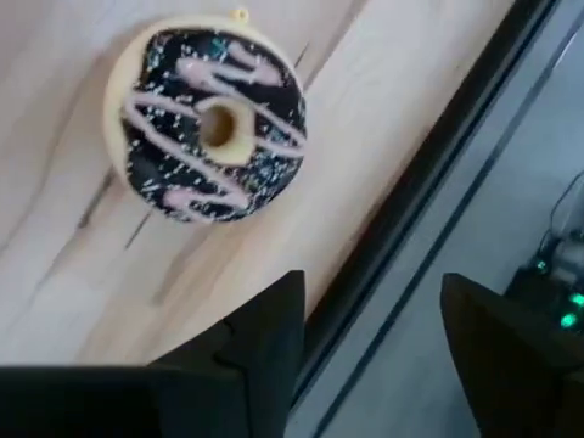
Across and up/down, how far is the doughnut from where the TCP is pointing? Left by 6.1 cm / up by 4.1 cm
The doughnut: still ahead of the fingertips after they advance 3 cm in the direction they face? Yep
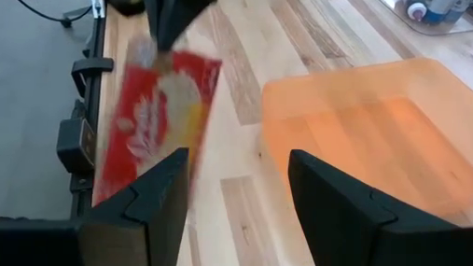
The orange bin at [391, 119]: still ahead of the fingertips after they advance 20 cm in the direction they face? Yep
